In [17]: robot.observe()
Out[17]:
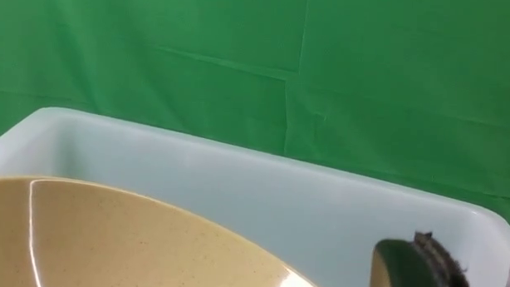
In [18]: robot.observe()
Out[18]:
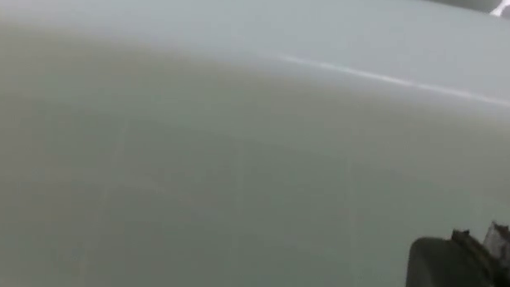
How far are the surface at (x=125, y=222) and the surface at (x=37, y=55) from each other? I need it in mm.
54mm
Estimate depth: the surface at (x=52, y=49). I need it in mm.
127mm
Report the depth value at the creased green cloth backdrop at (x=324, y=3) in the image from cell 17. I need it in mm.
655mm
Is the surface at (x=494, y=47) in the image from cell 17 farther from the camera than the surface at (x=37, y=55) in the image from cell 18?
Yep
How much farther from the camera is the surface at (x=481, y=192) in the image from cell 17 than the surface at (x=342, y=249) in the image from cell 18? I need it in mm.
516mm
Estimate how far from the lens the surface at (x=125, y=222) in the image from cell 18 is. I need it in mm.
170mm
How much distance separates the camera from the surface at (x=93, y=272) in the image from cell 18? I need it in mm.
191mm
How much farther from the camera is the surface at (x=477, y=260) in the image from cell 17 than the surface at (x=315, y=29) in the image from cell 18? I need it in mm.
482mm
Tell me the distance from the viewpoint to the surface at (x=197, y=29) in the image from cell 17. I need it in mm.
662mm
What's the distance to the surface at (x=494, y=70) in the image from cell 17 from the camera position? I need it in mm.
665mm
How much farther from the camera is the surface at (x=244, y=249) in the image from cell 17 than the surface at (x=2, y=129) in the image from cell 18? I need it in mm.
284mm
